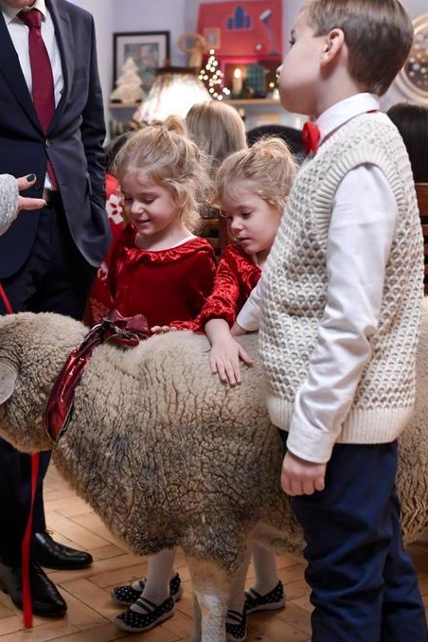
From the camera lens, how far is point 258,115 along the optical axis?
781cm

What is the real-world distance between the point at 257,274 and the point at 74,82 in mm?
824

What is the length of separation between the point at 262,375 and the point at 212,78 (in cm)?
555

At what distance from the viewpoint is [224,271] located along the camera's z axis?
236 cm

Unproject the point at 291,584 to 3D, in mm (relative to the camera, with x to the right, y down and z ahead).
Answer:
(224, 767, 2882)

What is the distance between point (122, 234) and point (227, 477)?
0.86 m

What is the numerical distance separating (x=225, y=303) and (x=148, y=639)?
0.93 meters

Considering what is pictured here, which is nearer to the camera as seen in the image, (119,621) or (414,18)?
(119,621)

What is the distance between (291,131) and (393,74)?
9.64 ft

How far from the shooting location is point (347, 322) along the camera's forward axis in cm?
159

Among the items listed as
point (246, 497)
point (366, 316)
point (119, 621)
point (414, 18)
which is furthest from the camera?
point (414, 18)

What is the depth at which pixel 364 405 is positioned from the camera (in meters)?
1.69

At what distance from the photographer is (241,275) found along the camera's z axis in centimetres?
236

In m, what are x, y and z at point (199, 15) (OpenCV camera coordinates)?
(-0.12, -2.39, 7.75)

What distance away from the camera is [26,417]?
2209 mm

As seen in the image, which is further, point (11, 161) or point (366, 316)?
point (11, 161)

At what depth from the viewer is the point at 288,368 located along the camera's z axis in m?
1.72

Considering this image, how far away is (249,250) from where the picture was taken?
2366 millimetres

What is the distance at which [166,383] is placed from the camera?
6.98 ft

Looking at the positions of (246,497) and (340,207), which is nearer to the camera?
(340,207)

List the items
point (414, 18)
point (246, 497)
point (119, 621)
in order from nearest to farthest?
point (246, 497) < point (119, 621) < point (414, 18)

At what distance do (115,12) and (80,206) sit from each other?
573cm

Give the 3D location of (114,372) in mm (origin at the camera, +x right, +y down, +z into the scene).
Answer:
(-224, 115, 2211)
